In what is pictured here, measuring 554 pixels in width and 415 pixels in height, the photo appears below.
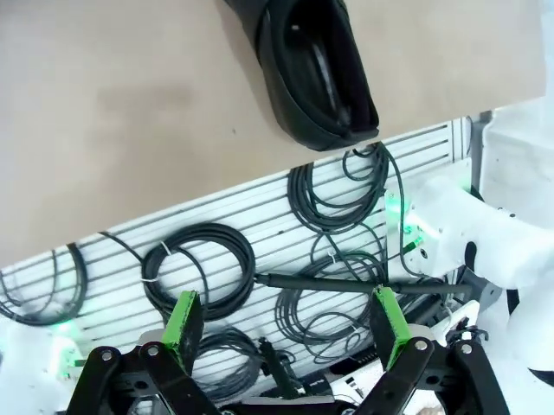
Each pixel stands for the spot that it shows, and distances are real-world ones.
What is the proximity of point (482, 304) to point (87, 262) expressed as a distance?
6.448 ft

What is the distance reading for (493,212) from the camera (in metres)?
0.431

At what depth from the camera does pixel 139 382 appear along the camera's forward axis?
0.089 meters

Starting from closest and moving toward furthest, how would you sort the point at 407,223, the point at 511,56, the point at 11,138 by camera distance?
1. the point at 11,138
2. the point at 511,56
3. the point at 407,223

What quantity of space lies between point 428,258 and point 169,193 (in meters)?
0.483

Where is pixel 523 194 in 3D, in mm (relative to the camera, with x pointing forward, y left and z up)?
(1315, -1333, 82)

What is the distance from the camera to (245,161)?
0.292m

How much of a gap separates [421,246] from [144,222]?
481mm

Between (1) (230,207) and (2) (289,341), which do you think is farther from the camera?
(2) (289,341)

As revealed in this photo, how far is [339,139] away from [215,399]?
1.981 feet

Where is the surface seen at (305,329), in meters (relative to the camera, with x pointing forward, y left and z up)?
(0.596, -0.059, -0.242)

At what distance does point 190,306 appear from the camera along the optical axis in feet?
0.407

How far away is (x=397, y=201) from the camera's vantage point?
0.542m

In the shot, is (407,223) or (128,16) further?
(407,223)

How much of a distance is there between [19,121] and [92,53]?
93mm

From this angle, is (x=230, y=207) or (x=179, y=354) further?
(x=230, y=207)

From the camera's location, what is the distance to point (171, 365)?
0.282 feet

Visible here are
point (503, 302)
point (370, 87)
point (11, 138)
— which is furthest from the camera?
point (503, 302)

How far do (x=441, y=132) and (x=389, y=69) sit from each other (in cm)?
29.9

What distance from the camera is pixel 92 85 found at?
22.3cm

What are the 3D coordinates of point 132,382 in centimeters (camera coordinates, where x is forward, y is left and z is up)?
(8.6, 4.8, -5.8)

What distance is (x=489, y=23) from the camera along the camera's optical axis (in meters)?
0.314

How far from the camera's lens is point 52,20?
186 mm
